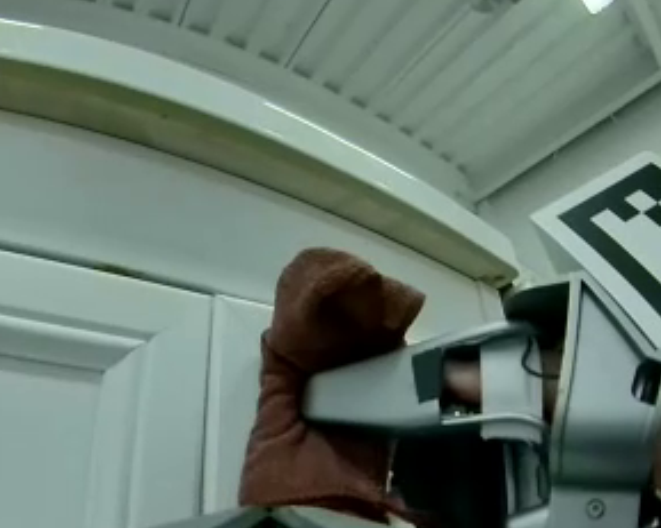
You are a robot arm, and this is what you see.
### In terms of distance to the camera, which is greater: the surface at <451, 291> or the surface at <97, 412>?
the surface at <451, 291>

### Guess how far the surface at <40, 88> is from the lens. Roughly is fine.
0.15 meters

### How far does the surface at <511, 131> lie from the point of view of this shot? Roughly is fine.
2.77 meters

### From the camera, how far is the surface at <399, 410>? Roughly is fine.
0.13 meters

